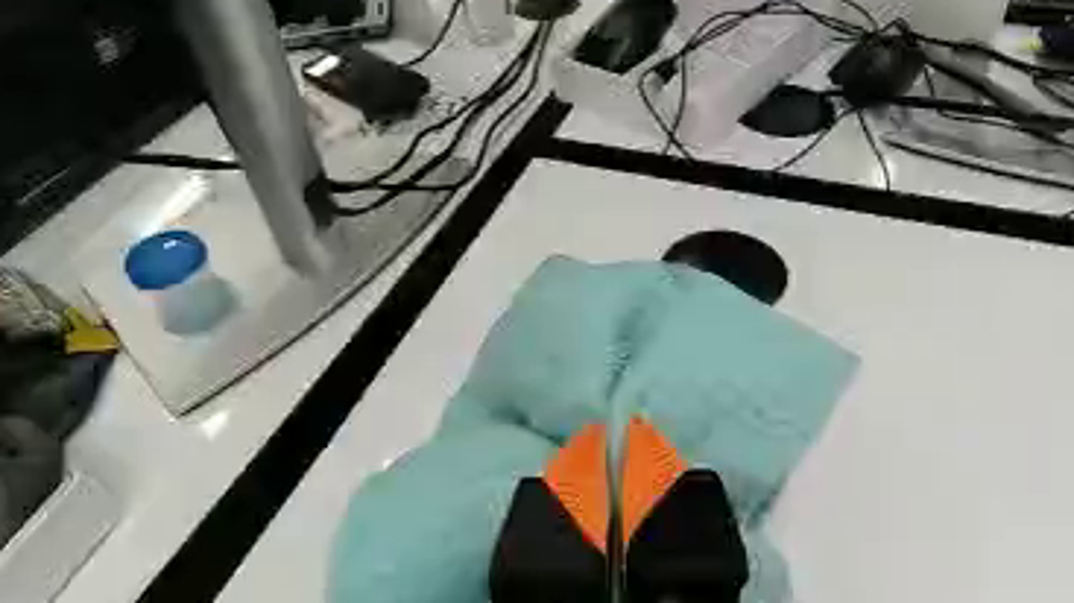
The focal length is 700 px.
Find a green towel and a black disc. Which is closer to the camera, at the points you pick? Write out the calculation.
Green towel: at (592, 343), depth ≈ 21.1 cm
Black disc: at (730, 256), depth ≈ 48.9 cm
Depths: 21.1 < 48.9
Answer: green towel
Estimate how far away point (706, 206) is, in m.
0.530
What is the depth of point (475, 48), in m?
0.817
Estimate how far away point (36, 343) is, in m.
0.474
